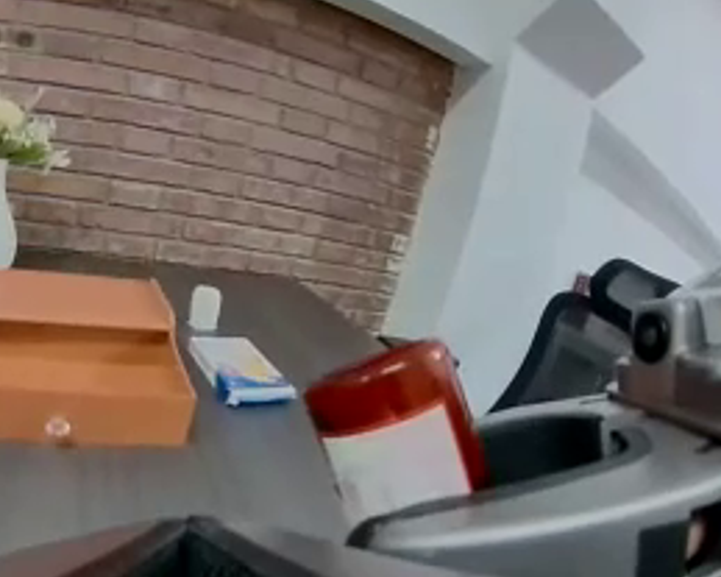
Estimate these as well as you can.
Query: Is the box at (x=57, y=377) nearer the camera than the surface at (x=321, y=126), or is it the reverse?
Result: the box at (x=57, y=377)
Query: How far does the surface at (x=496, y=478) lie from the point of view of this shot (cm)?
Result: 16.2 cm
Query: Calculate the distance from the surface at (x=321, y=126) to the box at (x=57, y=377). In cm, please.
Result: 83.3 cm
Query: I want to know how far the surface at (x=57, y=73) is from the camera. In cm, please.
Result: 61.7 cm
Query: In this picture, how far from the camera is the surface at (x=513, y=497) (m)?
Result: 0.097 m
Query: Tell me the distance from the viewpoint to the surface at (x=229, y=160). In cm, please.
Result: 87.9 cm
